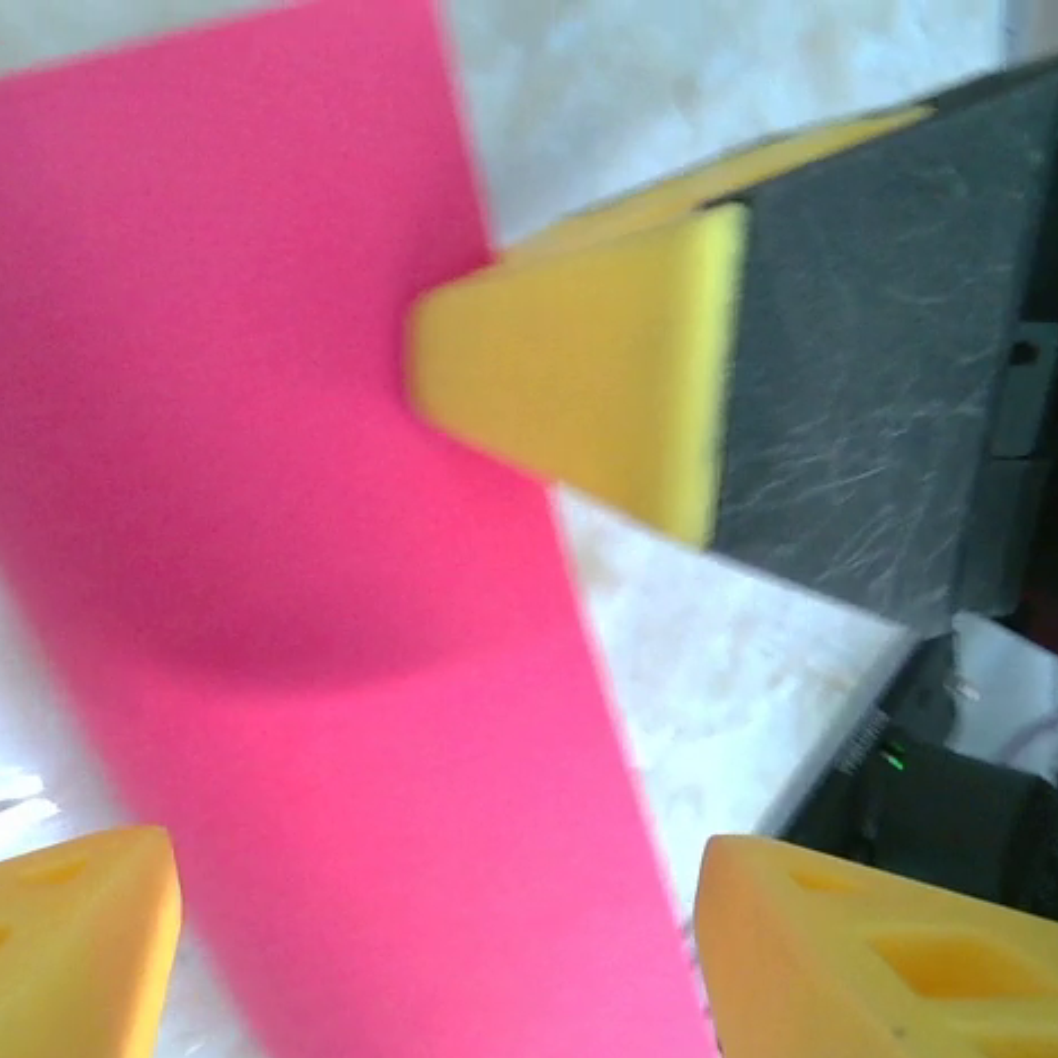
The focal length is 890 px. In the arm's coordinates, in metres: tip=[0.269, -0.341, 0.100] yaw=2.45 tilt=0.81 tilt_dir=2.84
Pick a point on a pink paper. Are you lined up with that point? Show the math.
Pink paper: pixel (224, 553)
Going straight down, the gripper lands at: (147, 712)
Offset right in the image ~ 0.007 m
Offset up in the image ~ 0.026 m
Image right, in the arm's axes = (cos(yaw), sin(yaw)) = (cos(2.45), sin(2.45)) = (-0.770, 0.638)
Image up, in the arm's axes = (-sin(yaw), cos(yaw)) = (-0.638, -0.770)
Move = offset right * image right + offset up * image up = 0.007 * (-0.770, 0.638) + 0.026 * (-0.638, -0.770) = (-0.022, -0.016) m
Goal = tip + move = (0.269, -0.341) + (-0.022, -0.016) = (0.247, -0.357) m
Distance to move = sqrt((-0.022)**2 + (-0.016)**2) = 0.027 m
Lined up (within 0.02 m)? 0.027 >= 0.02, so no
